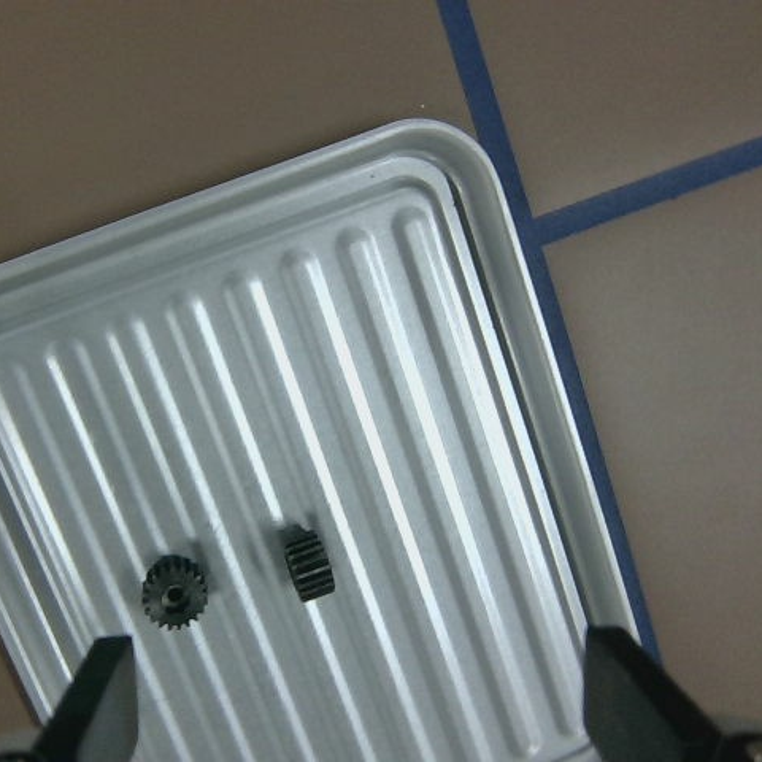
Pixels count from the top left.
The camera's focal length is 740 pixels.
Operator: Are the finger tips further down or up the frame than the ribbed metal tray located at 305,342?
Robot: down
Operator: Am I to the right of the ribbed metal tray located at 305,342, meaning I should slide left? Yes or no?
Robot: yes
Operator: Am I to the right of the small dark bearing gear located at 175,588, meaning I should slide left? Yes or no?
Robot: yes
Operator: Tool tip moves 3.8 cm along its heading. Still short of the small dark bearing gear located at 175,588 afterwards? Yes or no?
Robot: yes
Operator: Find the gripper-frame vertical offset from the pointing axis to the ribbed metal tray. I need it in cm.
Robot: up 6.1 cm
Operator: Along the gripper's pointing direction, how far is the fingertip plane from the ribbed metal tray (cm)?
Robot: approx. 9.6 cm
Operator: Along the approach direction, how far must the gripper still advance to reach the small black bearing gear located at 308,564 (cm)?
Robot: approx. 7.8 cm
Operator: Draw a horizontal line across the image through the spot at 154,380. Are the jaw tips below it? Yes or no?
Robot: yes
